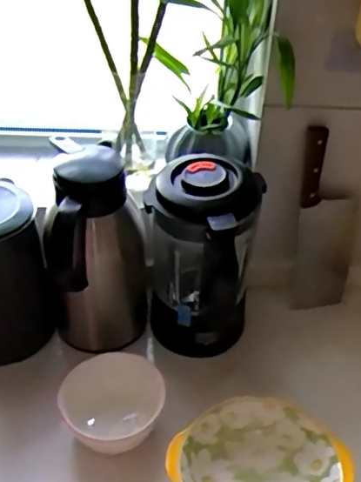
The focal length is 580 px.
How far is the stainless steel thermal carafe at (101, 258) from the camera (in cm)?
81.9
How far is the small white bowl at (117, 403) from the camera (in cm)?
76.2
